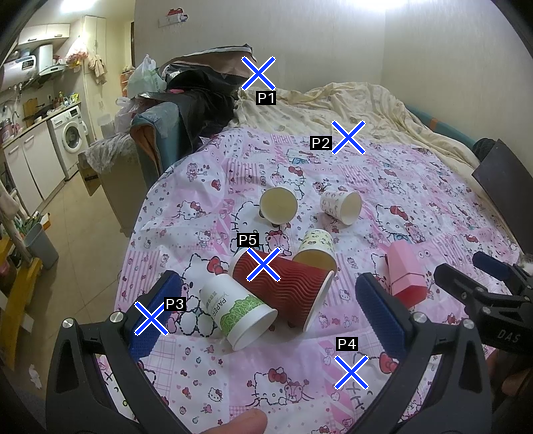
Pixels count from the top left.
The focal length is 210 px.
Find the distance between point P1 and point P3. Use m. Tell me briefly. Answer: 1.668 metres or so.
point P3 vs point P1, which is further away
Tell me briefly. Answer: Farther: point P1
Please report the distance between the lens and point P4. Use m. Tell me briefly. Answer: Point P4 sits about 0.194 metres away.
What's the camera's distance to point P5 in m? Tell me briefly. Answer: I'd estimate 0.258 metres.
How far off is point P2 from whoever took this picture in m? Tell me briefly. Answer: Roughly 0.870 metres from the viewpoint.
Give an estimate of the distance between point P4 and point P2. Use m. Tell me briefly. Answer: Around 0.924 metres, point to point.
